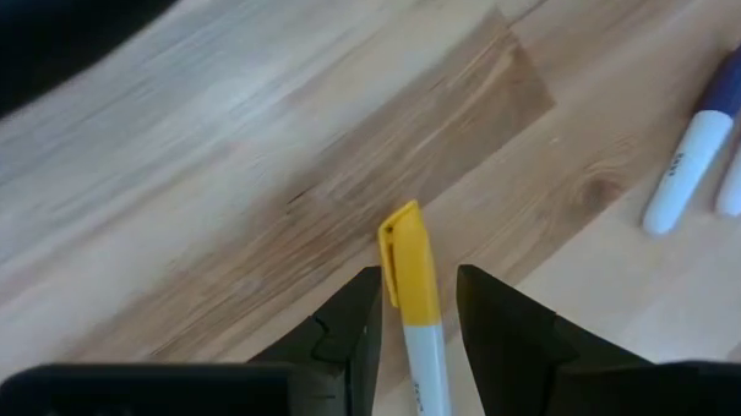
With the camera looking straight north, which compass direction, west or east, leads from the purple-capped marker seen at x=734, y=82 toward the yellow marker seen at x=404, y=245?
west
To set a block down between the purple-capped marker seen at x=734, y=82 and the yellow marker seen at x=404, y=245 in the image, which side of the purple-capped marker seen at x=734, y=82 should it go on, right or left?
left
